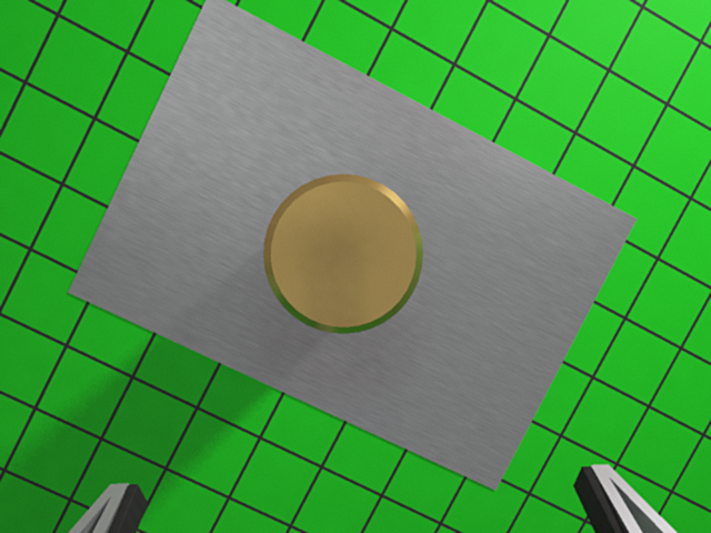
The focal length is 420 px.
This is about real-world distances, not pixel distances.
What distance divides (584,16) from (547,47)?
0.035 m

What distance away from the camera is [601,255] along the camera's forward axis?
311 millimetres

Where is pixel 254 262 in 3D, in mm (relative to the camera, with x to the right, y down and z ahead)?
(-71, -3, 299)

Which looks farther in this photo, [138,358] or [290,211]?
[138,358]

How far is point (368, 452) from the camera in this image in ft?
1.025

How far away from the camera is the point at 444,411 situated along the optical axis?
1.025ft

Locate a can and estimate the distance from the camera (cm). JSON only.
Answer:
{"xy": [342, 253], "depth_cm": 19.1}

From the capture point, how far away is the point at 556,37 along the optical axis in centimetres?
30.0

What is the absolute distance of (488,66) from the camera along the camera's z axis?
299 mm

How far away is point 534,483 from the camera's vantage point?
1.051 ft

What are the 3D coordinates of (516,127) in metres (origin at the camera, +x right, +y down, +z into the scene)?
(0.115, -0.100, 0.303)

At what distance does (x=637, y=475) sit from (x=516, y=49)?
0.332 metres

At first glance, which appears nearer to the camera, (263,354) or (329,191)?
(329,191)

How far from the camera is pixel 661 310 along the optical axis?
317 millimetres

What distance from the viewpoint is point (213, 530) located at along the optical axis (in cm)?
31.0

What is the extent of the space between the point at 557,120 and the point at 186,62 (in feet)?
0.864

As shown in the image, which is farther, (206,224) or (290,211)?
(206,224)

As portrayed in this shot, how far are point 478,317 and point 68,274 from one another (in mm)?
292
